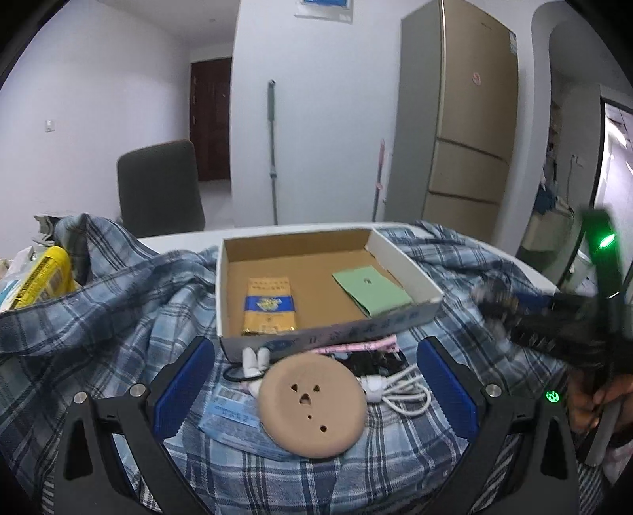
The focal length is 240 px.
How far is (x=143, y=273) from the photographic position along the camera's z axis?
22.3 cm

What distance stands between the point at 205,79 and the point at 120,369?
4235 millimetres

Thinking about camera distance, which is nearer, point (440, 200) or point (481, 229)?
point (440, 200)

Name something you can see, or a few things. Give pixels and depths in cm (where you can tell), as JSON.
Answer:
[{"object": "dark chair", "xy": [158, 186], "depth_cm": 79.8}, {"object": "yellow bag", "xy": [40, 277]}, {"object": "pale blue packet", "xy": [234, 416], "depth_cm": 14.0}, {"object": "open cardboard box", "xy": [400, 258], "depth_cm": 33.0}, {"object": "white cable", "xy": [396, 392]}, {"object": "green pack", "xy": [372, 291], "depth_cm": 30.2}]

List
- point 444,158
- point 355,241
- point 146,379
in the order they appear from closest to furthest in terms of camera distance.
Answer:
point 146,379 < point 355,241 < point 444,158

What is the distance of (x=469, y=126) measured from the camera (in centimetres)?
78.7

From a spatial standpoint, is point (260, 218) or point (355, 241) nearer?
point (355, 241)

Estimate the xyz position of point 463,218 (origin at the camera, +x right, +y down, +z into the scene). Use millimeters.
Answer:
(744, -245, 1049)

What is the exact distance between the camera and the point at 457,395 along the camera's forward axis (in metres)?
0.065

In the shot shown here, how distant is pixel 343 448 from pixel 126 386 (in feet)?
0.599

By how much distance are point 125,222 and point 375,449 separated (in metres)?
1.160

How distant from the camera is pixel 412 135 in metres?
1.043

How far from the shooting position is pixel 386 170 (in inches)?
54.42

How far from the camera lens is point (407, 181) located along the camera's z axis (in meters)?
1.168

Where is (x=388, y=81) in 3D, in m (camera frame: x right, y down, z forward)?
(0.421, -1.077, 1.065)

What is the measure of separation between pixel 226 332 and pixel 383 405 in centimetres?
15.6

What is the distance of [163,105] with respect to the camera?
212.9cm

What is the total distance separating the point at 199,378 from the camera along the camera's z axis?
0.086m
